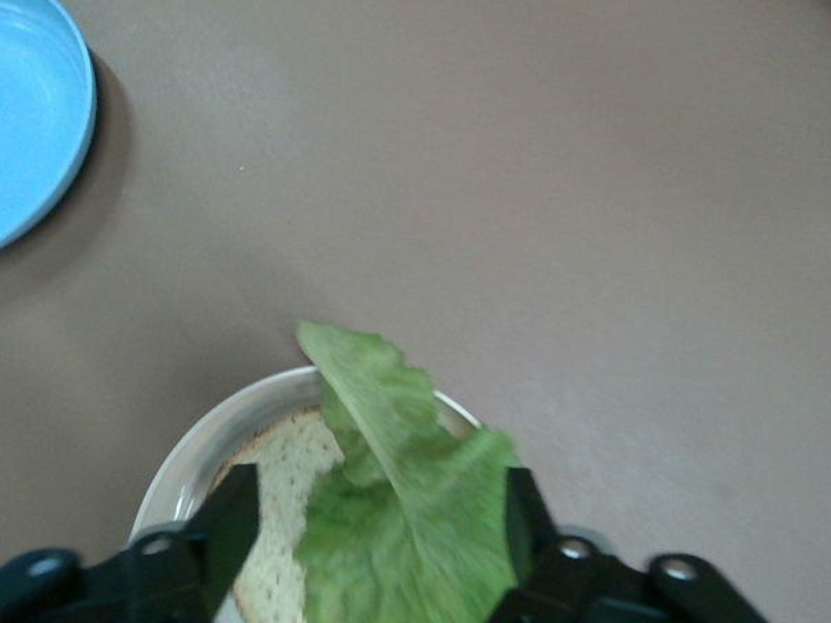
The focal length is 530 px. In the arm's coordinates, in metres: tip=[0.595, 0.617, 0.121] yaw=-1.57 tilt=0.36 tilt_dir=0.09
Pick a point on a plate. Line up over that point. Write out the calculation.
Plate: pixel (36, 65)
Going straight down, the gripper lands at: (400, 471)
Error right in the picture ≈ -0.227 m
Error up in the picture ≈ 0.237 m
Picture right, in the arm's axes = (cos(yaw), sin(yaw)) = (cos(-1.57), sin(-1.57)) = (0.001, -1.000)
Picture up, in the arm's axes = (-sin(yaw), cos(yaw)) = (1.000, 0.001)
Move = error right × picture right + error up × picture up = -0.227 × (0.001, -1.000) + 0.237 × (1.000, 0.001) = (0.237, 0.227) m
New position = tip + move = (0.595, 0.617) + (0.237, 0.227) = (0.832, 0.844) m
Distance to move = √(0.237² + 0.227²) = 0.328 m
Lined up to begin with (within 0.02 m)? 0.328 ≥ 0.02, so no
